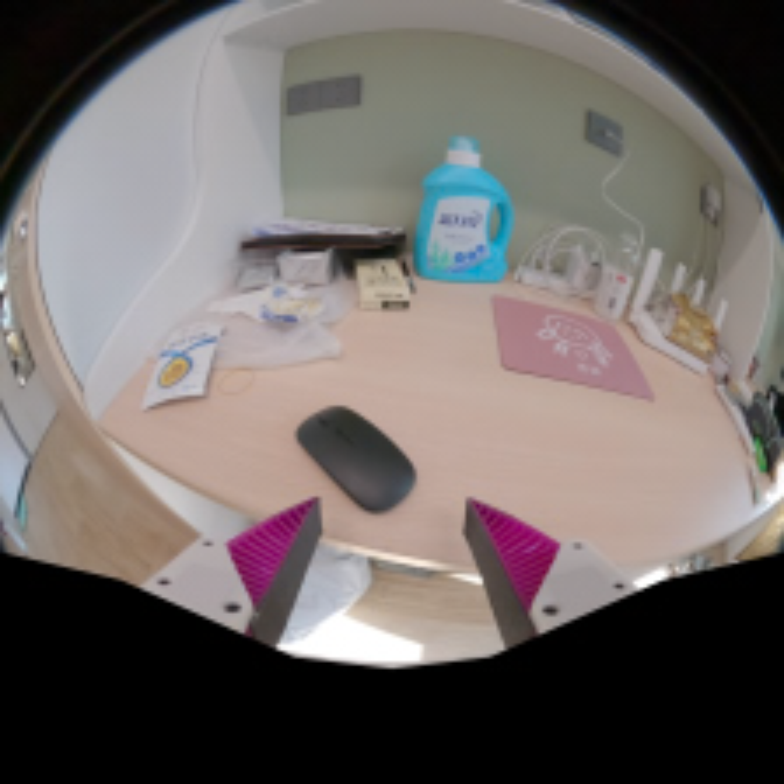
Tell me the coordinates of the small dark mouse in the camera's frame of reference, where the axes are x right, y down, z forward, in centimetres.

-3.2, 4.6, 23.4

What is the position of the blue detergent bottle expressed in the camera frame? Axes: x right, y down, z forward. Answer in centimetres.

10.3, -26.7, 46.2

